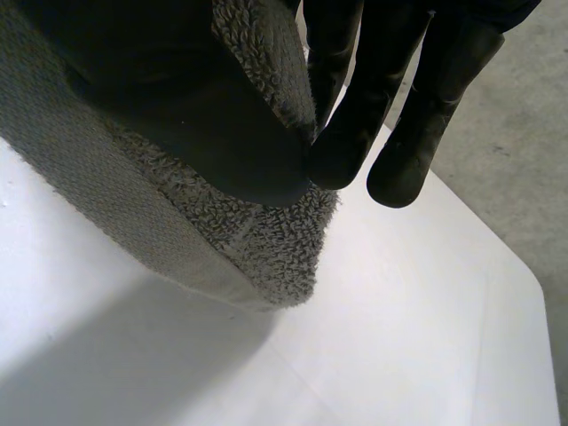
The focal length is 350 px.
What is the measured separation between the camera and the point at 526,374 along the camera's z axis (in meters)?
0.428

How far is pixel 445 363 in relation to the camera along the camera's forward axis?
1.149ft

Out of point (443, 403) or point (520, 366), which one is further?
point (520, 366)

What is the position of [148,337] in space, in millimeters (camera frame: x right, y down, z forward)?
(-81, 78, 212)

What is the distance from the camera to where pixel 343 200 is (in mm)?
431

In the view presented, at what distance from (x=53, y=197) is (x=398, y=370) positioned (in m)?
0.307

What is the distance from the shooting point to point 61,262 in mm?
211

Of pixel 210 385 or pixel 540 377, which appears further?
pixel 540 377

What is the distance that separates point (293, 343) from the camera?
0.267 meters

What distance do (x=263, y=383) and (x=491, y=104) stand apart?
1.939ft

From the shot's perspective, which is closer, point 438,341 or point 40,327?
point 40,327

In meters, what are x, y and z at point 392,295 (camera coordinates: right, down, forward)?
(0.117, 0.090, 0.366)

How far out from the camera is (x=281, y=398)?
0.235m

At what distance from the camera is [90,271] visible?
0.711 ft

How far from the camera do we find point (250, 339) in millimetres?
249

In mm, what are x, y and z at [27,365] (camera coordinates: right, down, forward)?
(-127, 78, 173)

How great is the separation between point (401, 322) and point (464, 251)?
24.7 cm

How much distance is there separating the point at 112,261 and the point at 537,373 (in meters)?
0.520

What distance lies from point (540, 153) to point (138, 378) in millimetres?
669

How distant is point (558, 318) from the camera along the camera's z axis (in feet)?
2.168

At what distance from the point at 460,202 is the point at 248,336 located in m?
0.557

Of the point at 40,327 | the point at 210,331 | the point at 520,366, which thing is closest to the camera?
the point at 40,327

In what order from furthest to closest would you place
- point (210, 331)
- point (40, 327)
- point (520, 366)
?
point (520, 366) > point (210, 331) > point (40, 327)
